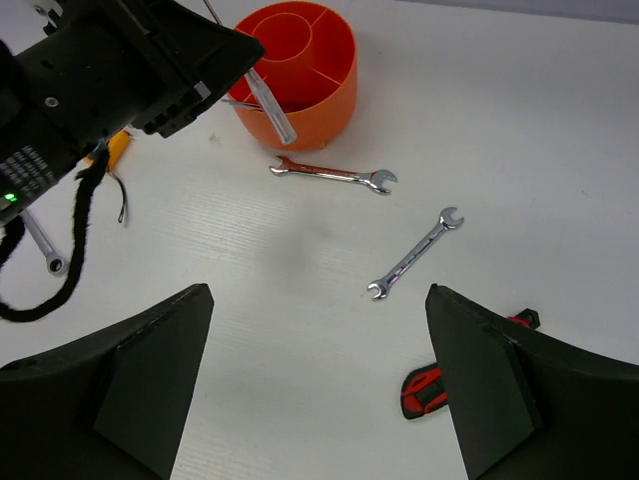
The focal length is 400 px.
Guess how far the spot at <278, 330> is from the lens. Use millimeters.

~414 mm

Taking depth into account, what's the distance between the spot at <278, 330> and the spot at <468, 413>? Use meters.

~0.323 m

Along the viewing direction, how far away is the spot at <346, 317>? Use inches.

~16.1 in

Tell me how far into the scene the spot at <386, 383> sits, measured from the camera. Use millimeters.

~385 mm

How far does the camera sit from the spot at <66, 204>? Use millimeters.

~496 mm

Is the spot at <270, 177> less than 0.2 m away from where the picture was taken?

no

